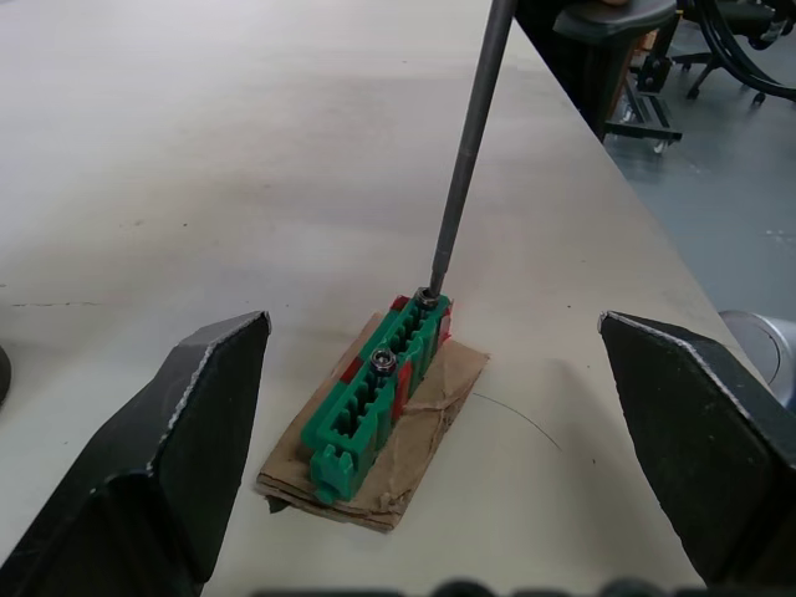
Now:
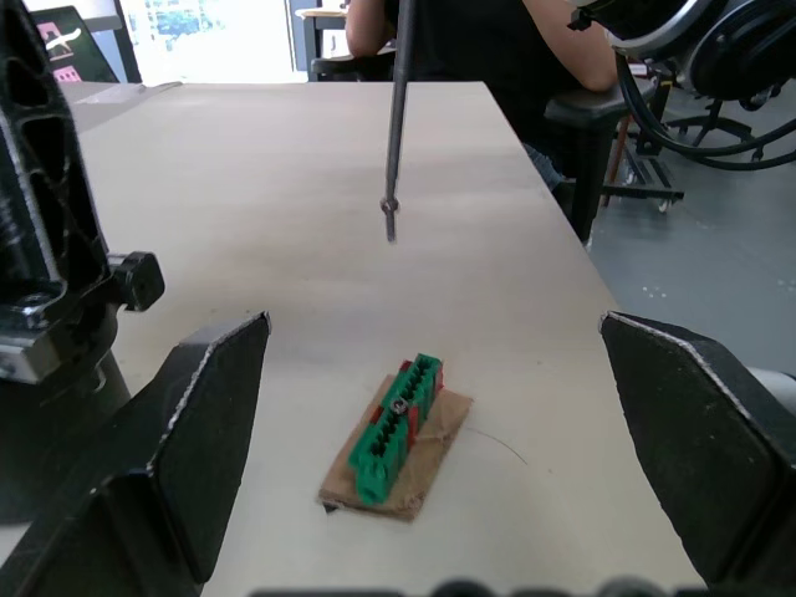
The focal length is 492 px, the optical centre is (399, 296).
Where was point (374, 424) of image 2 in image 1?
[347, 385]
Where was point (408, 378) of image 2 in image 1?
[402, 321]
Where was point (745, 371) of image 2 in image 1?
on the gripper
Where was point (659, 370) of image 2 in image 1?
on the gripper
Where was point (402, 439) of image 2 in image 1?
[384, 410]
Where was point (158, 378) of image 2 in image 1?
on the gripper
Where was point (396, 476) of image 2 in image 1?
[371, 462]
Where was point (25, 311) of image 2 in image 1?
out of view
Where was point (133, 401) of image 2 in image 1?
on the gripper
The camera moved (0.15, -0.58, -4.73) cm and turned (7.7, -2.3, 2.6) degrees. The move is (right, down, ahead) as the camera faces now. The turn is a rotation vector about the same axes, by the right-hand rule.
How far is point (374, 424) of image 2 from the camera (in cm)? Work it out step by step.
Same point in image 1: (347, 385)
Lens distortion: small
Corrected for the turn = (347, 385) rotated by (-7.7, 2.3, -2.6) degrees = (371, 457)
Disparity in y = 457 − 424 = 33 px
Pixels from centre = 457 − 296 = 161 px
Depth = (focal length × move down − pixels from centre × move ahead) / disparity = (492 × (-0.58) − 161 × (-4.73)) / 33 = (-285.36 − (-761.53)) / 33 = 476.17 / 33 = 14.4 cm
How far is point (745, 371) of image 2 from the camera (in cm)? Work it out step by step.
Same point in image 1: it moves with the camera, so can't triangulate
Depth by eye ≈ 7.0 cm
